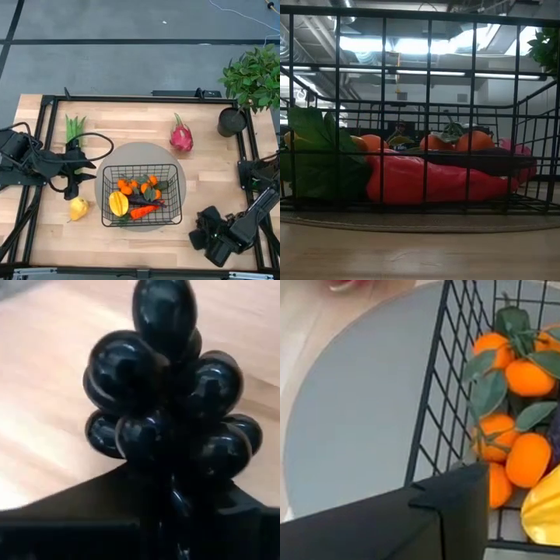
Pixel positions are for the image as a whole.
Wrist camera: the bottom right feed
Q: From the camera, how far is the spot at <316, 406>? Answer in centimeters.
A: That's 45.7 centimeters.
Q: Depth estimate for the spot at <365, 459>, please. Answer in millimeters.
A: I'd estimate 420 millimeters.
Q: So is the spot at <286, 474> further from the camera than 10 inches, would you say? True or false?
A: true
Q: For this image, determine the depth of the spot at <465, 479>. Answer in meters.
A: Roughly 0.085 meters.
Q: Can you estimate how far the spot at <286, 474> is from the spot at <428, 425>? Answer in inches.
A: Looks like 5.5 inches.
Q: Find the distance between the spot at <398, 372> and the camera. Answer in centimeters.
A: The spot at <398, 372> sits about 46.3 centimeters away.
